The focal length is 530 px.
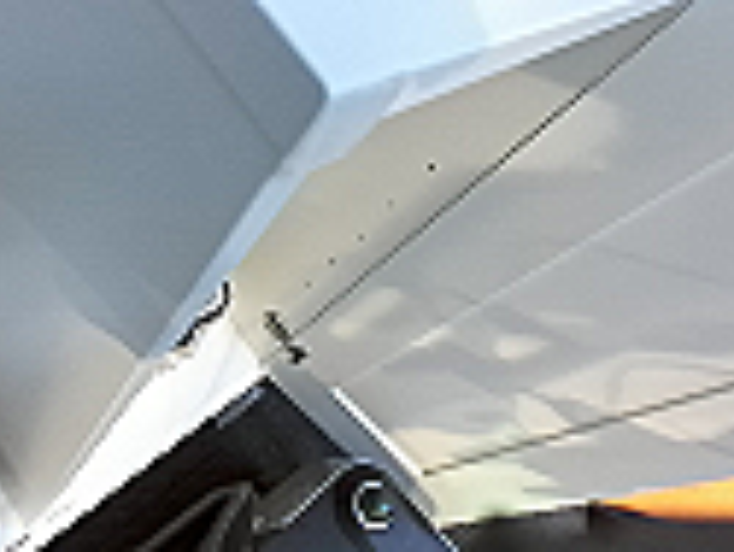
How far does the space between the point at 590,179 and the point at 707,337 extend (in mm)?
181

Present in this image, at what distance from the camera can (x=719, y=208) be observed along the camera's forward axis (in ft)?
1.419

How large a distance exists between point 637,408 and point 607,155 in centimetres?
27.9

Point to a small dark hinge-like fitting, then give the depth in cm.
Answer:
(284, 337), 83.7 cm

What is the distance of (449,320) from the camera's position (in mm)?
634

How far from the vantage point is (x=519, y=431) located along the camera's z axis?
683mm

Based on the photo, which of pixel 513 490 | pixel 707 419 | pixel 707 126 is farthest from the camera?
pixel 513 490

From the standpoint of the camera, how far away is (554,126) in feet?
1.501

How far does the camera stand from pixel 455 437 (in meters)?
0.761

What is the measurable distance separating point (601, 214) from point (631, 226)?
0.98 inches

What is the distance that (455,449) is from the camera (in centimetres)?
77.4

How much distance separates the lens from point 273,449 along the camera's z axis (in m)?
0.913

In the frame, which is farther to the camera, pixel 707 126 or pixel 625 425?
pixel 625 425

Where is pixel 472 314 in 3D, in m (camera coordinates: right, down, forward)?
(0.119, 0.044, 0.612)

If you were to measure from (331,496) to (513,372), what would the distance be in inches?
10.41

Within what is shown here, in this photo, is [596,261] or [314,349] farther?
[314,349]

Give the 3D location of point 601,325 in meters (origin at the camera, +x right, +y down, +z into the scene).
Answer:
(0.229, 0.050, 0.540)

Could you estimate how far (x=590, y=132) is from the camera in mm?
446
